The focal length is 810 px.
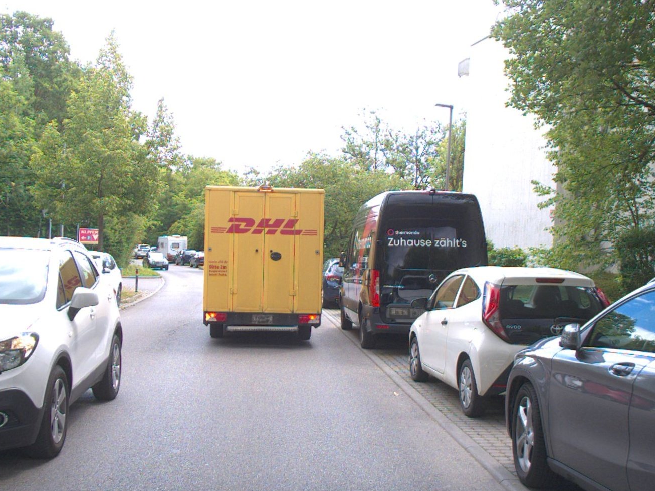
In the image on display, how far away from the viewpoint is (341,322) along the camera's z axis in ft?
62.6

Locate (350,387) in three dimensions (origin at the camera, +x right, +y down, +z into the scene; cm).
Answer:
(28, 166, 998)

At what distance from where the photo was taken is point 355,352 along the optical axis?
535 inches

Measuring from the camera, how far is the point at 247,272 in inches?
542

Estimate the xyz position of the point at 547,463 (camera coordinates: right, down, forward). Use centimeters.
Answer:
(144, 136, 535)

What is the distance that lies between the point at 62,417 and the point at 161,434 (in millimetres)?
1160

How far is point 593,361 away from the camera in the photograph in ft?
15.6

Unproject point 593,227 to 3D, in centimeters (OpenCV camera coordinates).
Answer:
(577, -37, 1788)

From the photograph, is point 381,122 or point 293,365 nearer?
point 293,365

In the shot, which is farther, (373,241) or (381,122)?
(381,122)

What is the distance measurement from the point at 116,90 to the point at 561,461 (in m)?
22.5

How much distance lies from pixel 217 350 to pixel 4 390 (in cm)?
782

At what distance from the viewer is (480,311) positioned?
8178mm

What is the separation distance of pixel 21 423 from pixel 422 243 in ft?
27.4

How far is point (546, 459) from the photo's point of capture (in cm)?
545

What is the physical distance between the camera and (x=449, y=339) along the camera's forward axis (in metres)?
8.92

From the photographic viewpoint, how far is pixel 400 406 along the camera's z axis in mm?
8787

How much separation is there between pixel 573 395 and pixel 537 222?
18.7 m

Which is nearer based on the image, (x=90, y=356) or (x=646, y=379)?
(x=646, y=379)

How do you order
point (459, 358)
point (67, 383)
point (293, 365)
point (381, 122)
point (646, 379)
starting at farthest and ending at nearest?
point (381, 122) → point (293, 365) → point (459, 358) → point (67, 383) → point (646, 379)

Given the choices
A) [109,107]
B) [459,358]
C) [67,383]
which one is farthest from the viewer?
[109,107]

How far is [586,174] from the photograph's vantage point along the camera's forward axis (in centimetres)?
1534

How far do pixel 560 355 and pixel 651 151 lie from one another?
12.9m
